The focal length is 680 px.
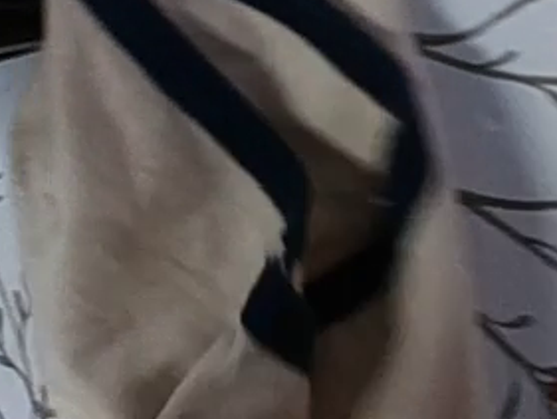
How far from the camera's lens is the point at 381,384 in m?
0.101

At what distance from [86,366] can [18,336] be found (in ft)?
0.143

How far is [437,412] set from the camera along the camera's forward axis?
99 millimetres

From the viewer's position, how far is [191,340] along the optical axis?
0.110 meters

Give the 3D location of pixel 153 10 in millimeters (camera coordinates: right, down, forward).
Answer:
(-20, -30, 100)

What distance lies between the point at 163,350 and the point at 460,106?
64 mm

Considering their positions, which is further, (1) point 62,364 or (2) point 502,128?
(1) point 62,364

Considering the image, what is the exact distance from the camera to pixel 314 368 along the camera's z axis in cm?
10.5

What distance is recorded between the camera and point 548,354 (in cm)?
10.2

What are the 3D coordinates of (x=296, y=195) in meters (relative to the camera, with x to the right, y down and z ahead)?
(0.003, -0.002, 0.098)

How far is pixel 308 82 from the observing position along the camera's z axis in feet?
0.326

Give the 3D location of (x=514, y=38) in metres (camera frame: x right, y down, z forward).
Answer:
(0.038, -0.027, 0.101)

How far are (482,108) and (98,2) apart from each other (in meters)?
0.064

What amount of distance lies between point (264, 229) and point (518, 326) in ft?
0.143

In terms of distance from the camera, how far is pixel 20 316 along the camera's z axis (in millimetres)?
153

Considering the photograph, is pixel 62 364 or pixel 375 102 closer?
pixel 375 102

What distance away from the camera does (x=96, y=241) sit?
111mm

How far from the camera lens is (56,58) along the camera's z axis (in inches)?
4.19

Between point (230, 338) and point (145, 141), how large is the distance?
0.107ft

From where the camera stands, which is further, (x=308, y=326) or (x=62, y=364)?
(x=62, y=364)

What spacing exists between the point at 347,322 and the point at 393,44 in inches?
1.71
